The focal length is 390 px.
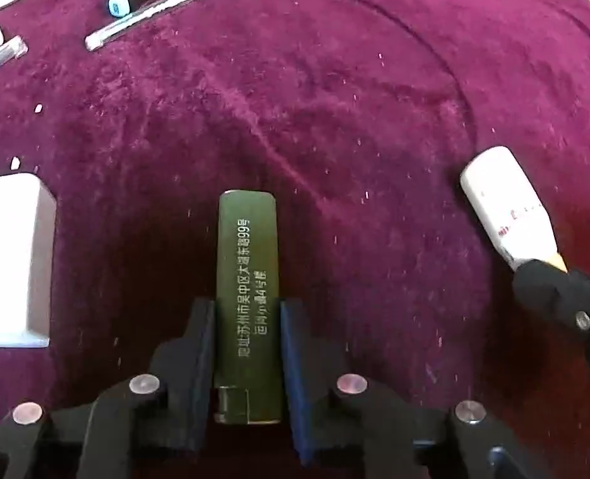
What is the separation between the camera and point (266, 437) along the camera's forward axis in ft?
0.376

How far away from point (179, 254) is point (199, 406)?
68 mm

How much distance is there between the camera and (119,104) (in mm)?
160

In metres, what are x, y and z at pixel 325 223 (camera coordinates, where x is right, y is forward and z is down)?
(0.012, 0.149, -0.006)

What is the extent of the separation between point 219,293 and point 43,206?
0.235 feet

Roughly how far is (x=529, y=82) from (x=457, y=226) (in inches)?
5.77

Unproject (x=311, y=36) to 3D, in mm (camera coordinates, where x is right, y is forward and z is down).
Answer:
(12, 198, -114)

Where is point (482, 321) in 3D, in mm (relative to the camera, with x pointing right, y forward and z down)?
(76, 141, 34)

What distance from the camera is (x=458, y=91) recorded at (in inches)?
7.71

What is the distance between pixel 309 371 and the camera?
0.289 feet

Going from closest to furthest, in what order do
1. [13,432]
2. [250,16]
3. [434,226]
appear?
[13,432]
[434,226]
[250,16]

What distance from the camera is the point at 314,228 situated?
14.8 cm

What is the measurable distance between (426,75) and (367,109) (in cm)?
5.3

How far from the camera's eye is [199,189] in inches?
5.81

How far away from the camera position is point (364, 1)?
8.83 inches

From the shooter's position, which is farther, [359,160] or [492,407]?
[359,160]

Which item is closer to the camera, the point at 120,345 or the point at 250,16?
the point at 120,345

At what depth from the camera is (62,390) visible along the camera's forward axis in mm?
109

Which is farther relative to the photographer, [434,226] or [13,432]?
[434,226]

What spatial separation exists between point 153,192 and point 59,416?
97mm

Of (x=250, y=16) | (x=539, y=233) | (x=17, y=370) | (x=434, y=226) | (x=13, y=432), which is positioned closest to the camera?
(x=13, y=432)

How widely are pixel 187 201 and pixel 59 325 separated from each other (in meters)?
0.069

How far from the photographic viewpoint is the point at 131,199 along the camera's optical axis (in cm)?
14.2
